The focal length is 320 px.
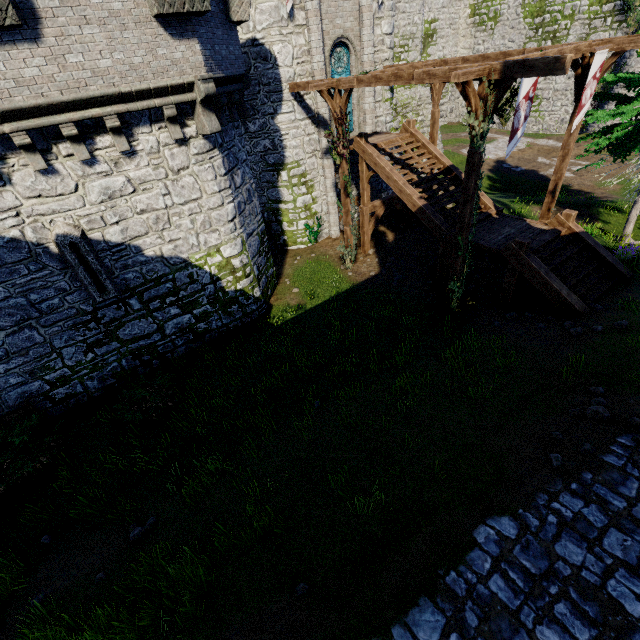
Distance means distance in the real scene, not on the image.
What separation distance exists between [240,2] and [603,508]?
1510cm

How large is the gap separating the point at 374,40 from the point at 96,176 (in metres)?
14.8

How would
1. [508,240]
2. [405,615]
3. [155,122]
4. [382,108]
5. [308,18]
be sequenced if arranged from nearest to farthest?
1. [405,615]
2. [155,122]
3. [508,240]
4. [308,18]
5. [382,108]

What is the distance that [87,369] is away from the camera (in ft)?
36.2

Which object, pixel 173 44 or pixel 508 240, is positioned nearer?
pixel 173 44

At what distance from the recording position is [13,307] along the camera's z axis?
9.10m

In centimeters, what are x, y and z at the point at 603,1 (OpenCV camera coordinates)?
(2133, -2397, 2408)

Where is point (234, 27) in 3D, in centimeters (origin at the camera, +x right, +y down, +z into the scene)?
(-278, -950, 1039)

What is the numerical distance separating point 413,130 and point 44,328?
1680 centimetres

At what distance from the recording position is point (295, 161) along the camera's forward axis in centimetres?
1620

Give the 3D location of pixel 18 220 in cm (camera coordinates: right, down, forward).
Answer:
(-785, -259, 834)

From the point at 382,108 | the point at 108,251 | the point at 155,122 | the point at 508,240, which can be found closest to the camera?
the point at 155,122

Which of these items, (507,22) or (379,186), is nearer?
(379,186)

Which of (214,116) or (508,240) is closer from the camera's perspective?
(214,116)

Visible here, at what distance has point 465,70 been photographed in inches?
291

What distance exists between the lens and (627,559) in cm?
407

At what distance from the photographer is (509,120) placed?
32.5 meters

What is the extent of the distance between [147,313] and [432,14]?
37.2m

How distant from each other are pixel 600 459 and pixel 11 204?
44.9ft

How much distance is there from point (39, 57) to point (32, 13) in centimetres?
74

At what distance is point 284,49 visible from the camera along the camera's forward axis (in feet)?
44.7

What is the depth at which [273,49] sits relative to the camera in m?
13.5

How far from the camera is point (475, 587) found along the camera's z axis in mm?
4230
